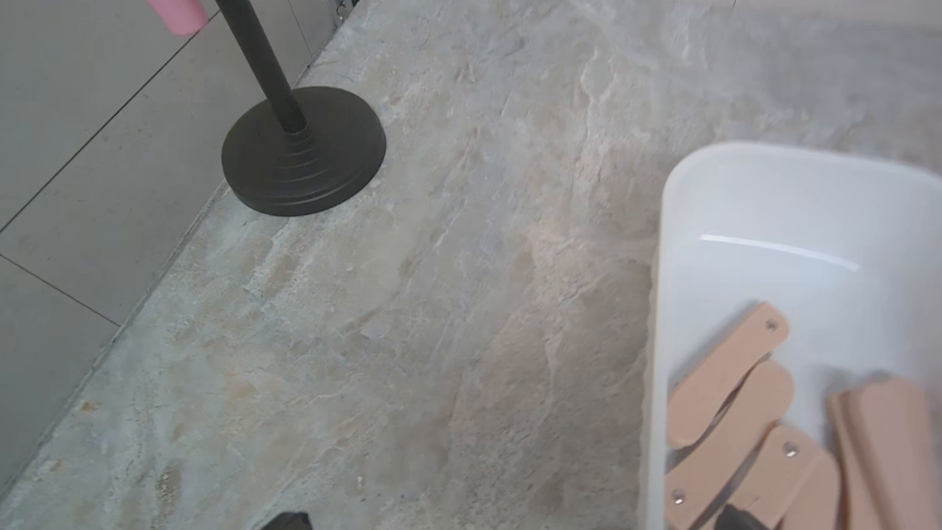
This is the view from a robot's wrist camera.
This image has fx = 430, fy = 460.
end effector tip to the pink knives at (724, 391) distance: 7 in.
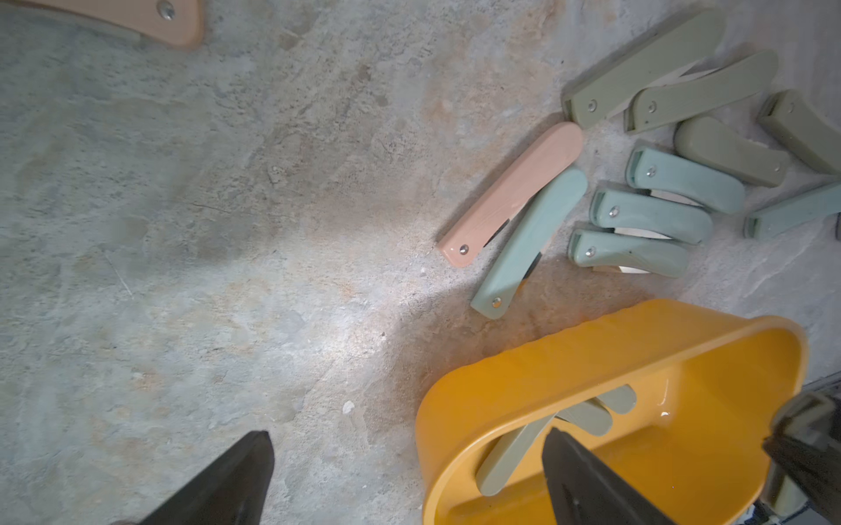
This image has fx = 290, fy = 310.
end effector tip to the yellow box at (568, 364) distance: 4 in.
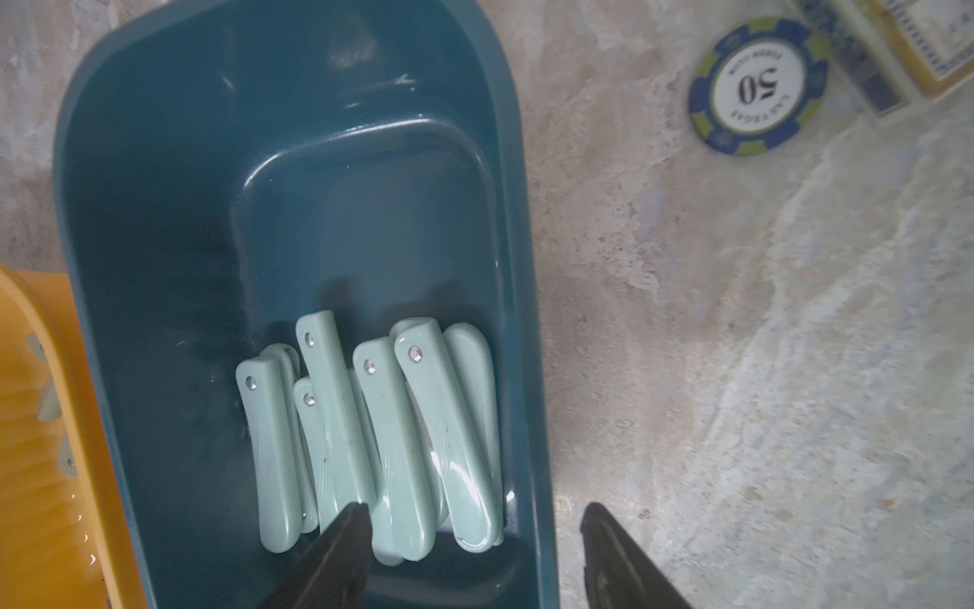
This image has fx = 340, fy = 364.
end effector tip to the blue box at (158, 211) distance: 7 in.
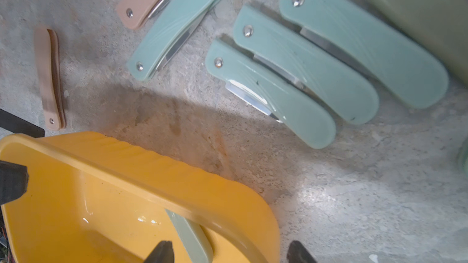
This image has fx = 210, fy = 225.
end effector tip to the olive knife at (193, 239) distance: 4 in.
